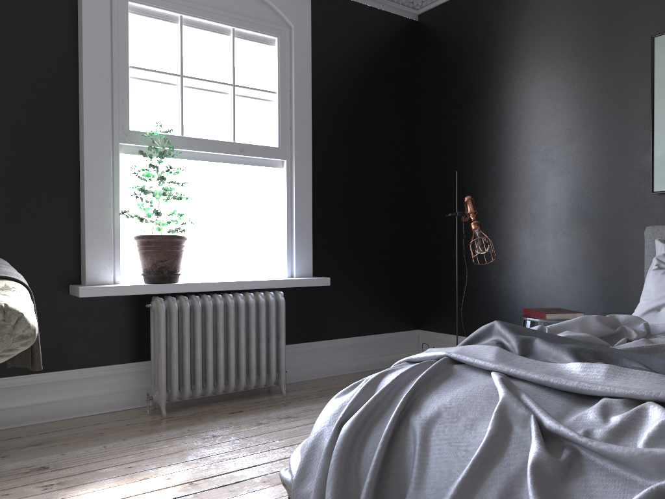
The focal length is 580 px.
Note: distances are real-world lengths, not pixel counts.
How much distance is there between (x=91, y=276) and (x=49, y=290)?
29 centimetres

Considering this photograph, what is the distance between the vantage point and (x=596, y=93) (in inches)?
170

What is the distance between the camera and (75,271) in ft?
13.1

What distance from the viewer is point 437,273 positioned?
5675 mm

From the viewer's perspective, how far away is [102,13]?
3933 millimetres

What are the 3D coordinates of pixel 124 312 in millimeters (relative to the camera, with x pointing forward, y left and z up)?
(4177, 1510, -376)

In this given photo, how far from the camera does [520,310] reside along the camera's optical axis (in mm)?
4893

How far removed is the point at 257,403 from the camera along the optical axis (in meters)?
4.30

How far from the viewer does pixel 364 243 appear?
5469 millimetres

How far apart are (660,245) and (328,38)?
10.6 ft

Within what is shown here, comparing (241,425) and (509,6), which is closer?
(241,425)

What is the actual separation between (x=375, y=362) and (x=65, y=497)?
3277 mm

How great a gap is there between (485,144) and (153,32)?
9.57ft

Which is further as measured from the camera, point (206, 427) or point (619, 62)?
point (619, 62)

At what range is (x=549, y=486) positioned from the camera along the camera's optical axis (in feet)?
5.06

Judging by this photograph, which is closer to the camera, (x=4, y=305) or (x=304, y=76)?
(x=4, y=305)

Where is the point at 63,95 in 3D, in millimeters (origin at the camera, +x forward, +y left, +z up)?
(3924, 1830, 1125)

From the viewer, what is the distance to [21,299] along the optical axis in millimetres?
2426

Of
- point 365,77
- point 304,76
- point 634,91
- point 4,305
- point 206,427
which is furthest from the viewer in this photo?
point 365,77

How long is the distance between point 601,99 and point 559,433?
3436 mm

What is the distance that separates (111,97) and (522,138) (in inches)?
128

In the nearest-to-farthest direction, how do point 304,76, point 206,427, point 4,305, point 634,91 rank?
point 4,305, point 206,427, point 634,91, point 304,76

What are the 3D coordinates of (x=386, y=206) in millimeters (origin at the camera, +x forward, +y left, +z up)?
(5623, -523, 528)
